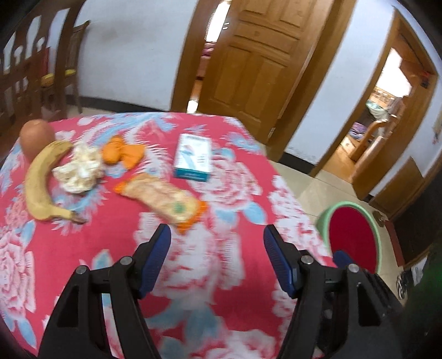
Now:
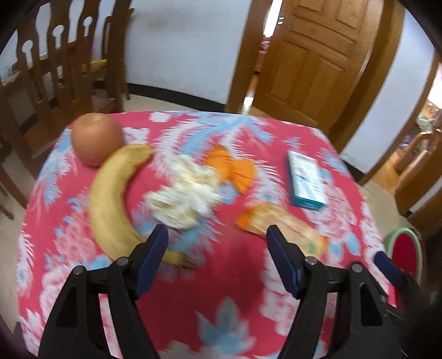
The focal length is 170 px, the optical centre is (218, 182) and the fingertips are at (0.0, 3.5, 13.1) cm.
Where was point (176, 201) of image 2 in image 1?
[71, 172]
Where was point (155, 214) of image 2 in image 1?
[61, 184]
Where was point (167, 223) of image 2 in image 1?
[67, 190]
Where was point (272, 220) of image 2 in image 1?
[142, 185]
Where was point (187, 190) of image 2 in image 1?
[76, 164]
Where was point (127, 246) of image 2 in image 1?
[41, 204]
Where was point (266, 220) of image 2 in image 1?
[137, 185]
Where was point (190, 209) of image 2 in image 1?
[78, 177]
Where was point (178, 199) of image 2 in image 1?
[71, 171]
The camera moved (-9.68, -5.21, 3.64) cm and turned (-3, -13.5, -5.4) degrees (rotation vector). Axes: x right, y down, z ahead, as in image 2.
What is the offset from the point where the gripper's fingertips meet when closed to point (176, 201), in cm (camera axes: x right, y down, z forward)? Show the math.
Same point in image 1: (71, 172)
Lens distortion: too large to triangulate
Depth ≈ 14.2 cm
Right of the camera = (x − centre x) × depth ÷ focal length = (176 − 218) × 14.2 ÷ 170 = -3.5 cm
Down from the camera = (y − centre y) × depth ÷ focal length = (201 − 182) × 14.2 ÷ 170 = 1.6 cm
From the fingertips = (right, down, depth) − fingertips = (-3.5, 1.6, 14.2) − (0.0, 3.5, 13.1) = (-3.5, -1.9, 1.1) cm
Between the fingers? no
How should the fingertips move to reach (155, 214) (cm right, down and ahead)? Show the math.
Same point in image 1: (61, 184)
Lens distortion: too large to triangulate
Depth ≈ 14.6 cm
Right of the camera ≈ -5.8 cm
Down from the camera ≈ 2.9 cm
From the fingertips = (right, down, depth) − fingertips = (-5.8, 2.9, 14.6) − (0.0, 3.5, 13.1) = (-5.8, -0.6, 1.5) cm
Between the fingers? no
